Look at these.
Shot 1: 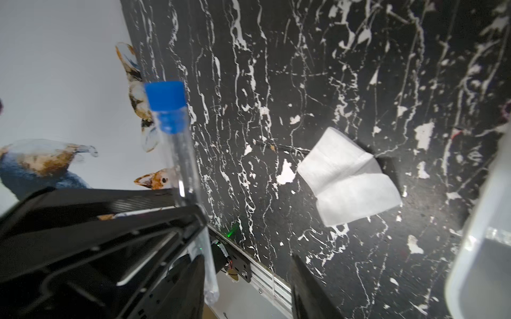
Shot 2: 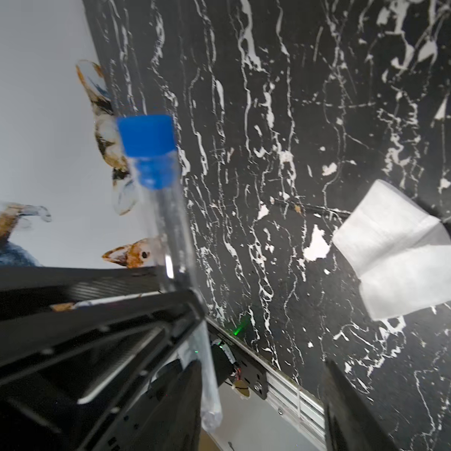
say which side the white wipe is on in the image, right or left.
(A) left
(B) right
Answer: (B)
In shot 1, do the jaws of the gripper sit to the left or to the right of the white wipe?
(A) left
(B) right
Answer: (A)
